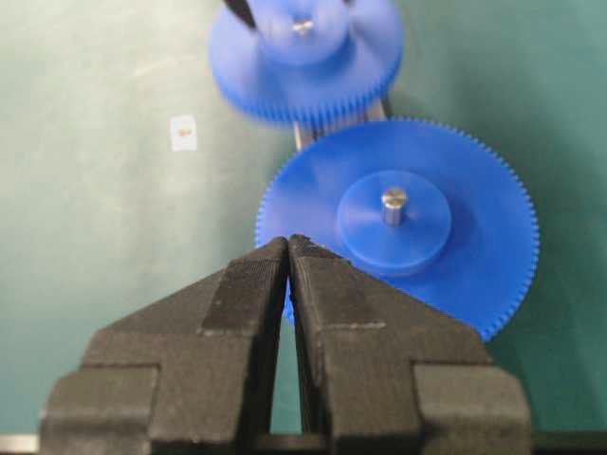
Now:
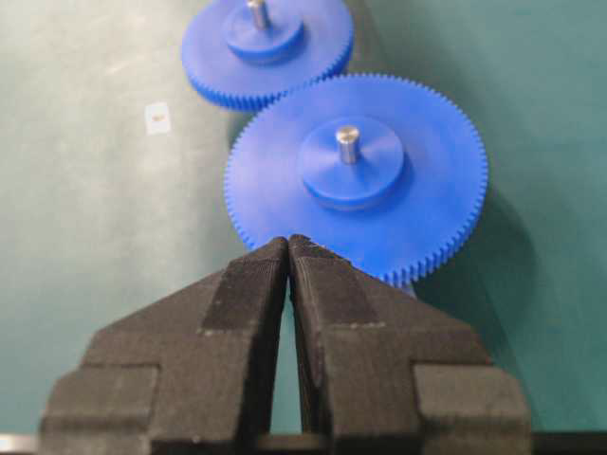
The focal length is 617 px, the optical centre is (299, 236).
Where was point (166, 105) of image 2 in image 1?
[193, 119]
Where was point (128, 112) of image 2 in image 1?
[153, 122]
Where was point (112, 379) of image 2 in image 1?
on the gripper
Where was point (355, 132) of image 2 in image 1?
[403, 196]
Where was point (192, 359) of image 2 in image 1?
on the gripper
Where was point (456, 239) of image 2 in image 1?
[500, 322]
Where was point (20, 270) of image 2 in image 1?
[30, 290]
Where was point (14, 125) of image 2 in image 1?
[31, 124]
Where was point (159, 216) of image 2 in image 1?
[180, 245]
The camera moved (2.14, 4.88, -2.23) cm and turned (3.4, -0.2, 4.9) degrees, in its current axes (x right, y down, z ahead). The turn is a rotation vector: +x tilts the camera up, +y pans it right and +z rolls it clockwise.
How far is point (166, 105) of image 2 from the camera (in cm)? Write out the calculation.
In image 1: (193, 119)
Lens distortion: small
With the camera's turn undone = (193, 119) rotated by (-3.4, 0.2, -4.9) degrees = (188, 166)
Disparity in y = 166 - 105 = 61 px
Pixels from centre = 166 - 236 = -70 px
Depth = (focal length * move down - pixels from centre * move ahead) / disparity = (617 * 4.88 - (-70) * (-2.23)) / 61 = (3010.96 - 156.1) / 61 = 2854.86 / 61 = 46.8 cm
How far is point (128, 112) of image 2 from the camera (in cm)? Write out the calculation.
In image 1: (153, 122)
Lens distortion: small
With the camera's turn undone = (153, 122) rotated by (-3.4, 0.2, -4.9) degrees = (149, 172)
Disparity in y = 172 - 112 = 60 px
Pixels from centre = 172 - 236 = -64 px
Depth = (focal length * move down - pixels from centre * move ahead) / disparity = (617 * 4.88 - (-64) * (-2.23)) / 60 = (3010.96 - 142.72) / 60 = 2868.24 / 60 = 47.8 cm
